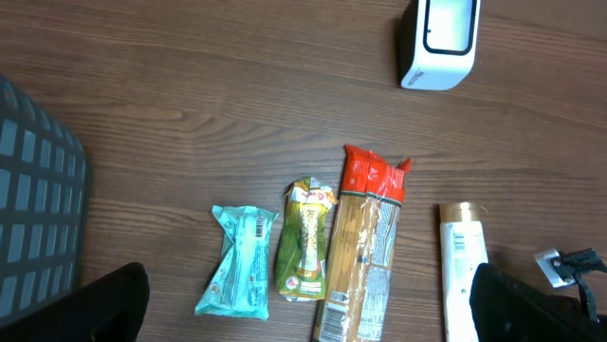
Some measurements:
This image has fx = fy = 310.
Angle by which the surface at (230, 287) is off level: 3 deg
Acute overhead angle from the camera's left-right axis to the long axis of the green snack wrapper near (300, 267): 82 deg
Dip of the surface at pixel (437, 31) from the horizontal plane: 19 deg
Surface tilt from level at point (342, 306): 25 deg
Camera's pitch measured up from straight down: 14 deg
